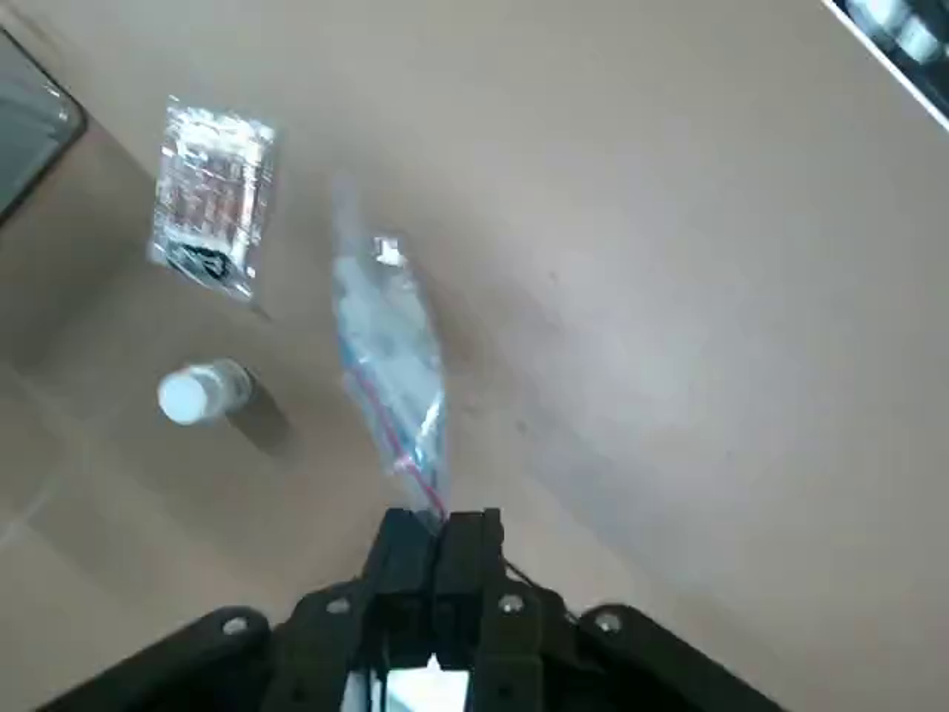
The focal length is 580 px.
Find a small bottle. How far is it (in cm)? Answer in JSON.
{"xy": [202, 392], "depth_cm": 33.3}
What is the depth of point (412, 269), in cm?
37.8
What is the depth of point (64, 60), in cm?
37.3
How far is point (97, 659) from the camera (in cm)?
42.1
